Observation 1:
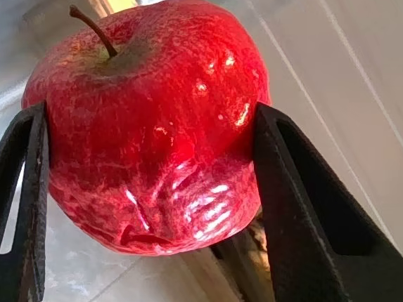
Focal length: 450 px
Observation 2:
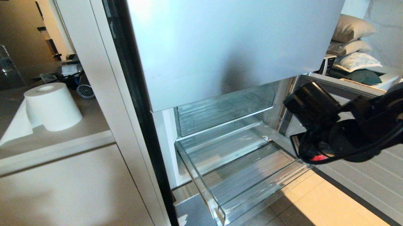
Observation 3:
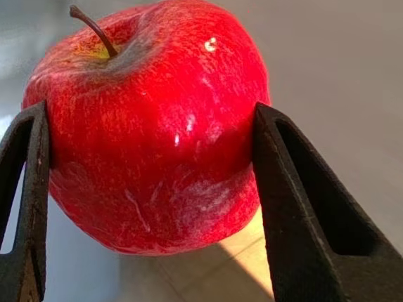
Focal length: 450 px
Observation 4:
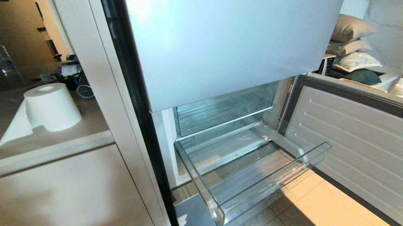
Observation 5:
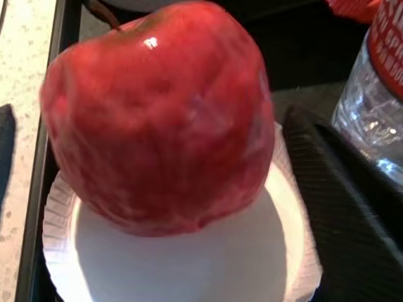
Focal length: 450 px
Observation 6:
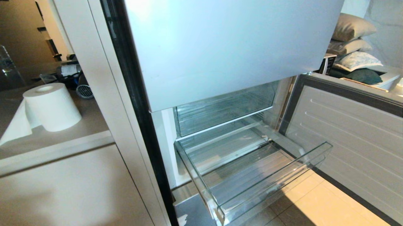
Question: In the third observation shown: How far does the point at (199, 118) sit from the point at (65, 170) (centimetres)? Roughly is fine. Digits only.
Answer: 4

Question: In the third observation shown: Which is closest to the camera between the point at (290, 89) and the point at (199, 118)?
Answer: point at (199, 118)

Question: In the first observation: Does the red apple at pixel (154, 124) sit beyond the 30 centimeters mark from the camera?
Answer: no

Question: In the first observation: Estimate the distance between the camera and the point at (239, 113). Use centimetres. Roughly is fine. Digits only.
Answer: 12

